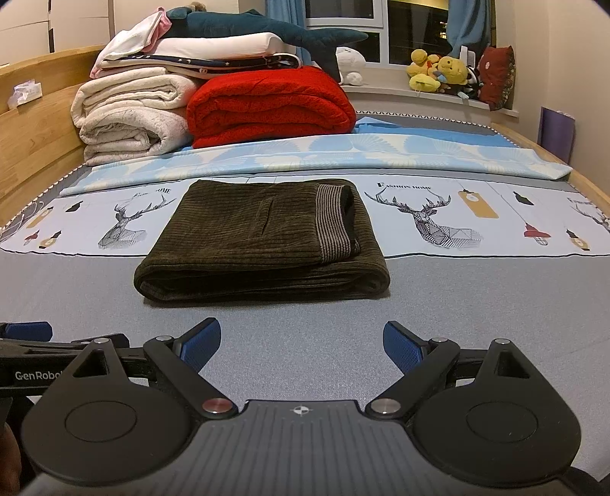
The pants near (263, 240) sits 32 cm from the camera.
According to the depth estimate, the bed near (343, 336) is 29 cm from the camera.
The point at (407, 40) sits 162 cm from the camera.
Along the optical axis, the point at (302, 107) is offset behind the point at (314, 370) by 52 cm.
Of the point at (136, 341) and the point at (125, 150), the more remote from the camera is the point at (125, 150).
